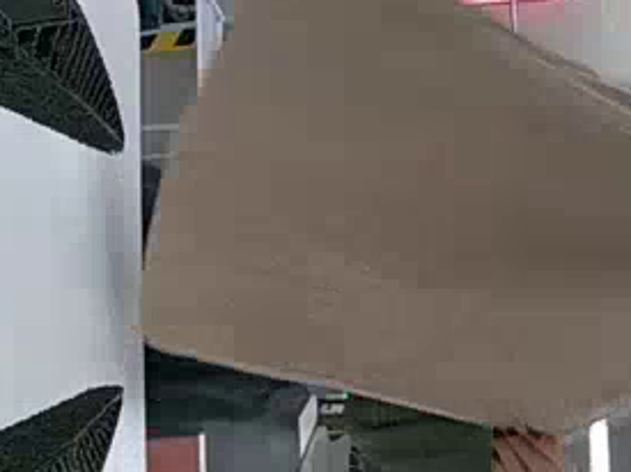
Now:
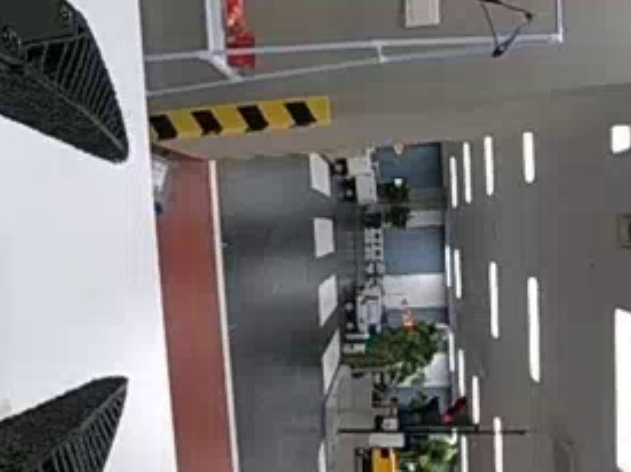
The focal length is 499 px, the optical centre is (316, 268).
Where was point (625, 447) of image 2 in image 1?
out of view
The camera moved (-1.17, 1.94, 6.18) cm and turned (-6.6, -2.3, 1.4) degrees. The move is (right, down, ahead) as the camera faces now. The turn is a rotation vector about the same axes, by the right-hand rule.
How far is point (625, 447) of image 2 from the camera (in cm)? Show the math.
Same point in image 1: out of view, so can't triangulate
Estimated depth ≈ 369.5 cm
